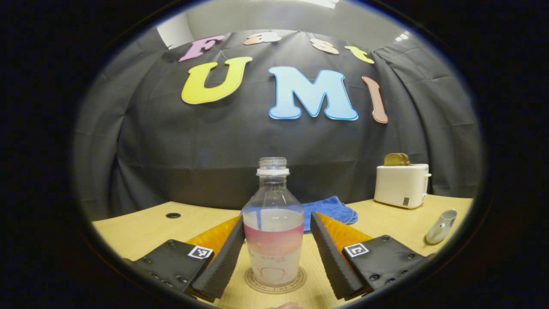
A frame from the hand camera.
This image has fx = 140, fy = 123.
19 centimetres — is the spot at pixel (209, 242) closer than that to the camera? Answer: yes
